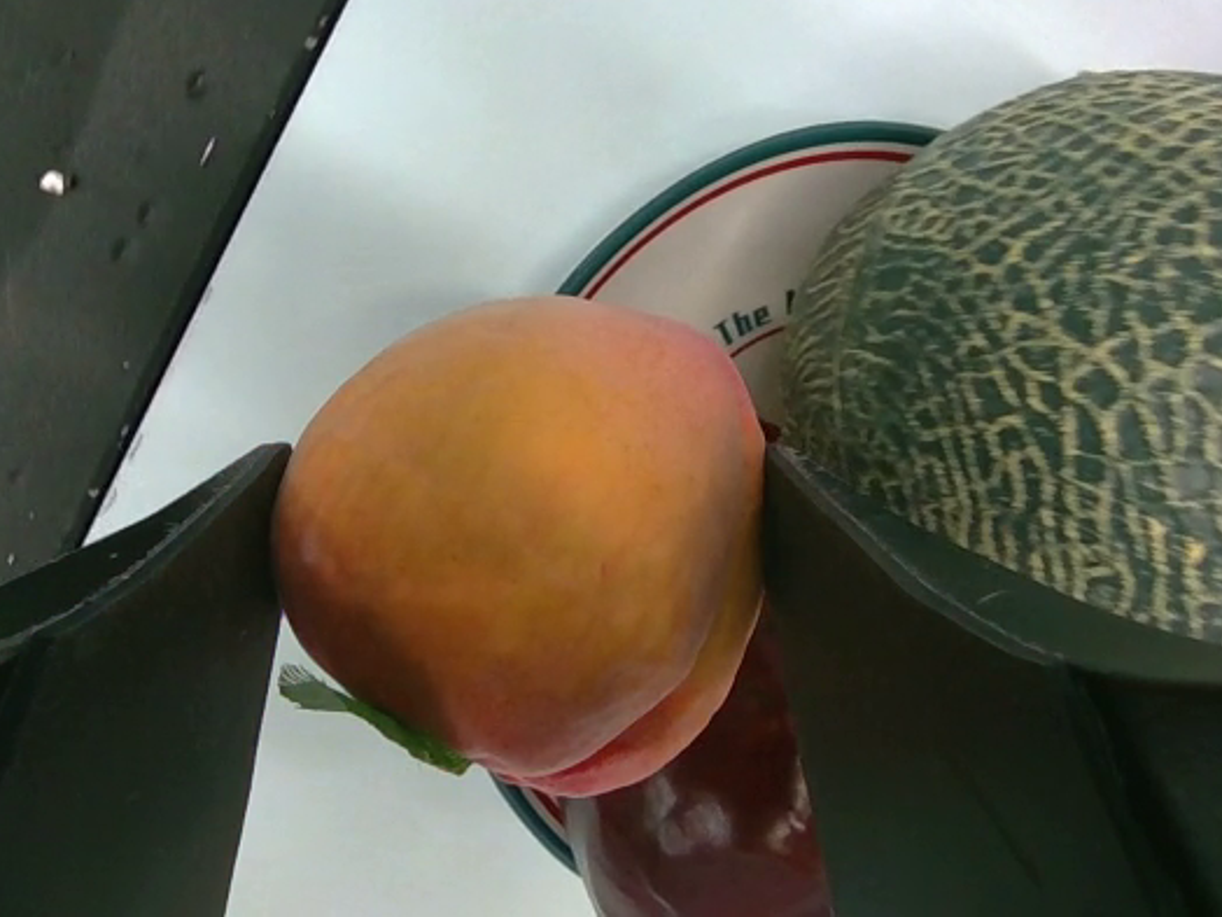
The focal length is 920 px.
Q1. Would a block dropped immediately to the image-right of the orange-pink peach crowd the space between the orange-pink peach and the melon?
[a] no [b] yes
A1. [b]

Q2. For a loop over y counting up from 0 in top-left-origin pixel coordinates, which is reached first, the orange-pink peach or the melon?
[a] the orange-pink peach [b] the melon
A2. [b]

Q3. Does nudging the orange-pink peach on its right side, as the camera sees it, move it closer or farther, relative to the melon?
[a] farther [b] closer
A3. [a]

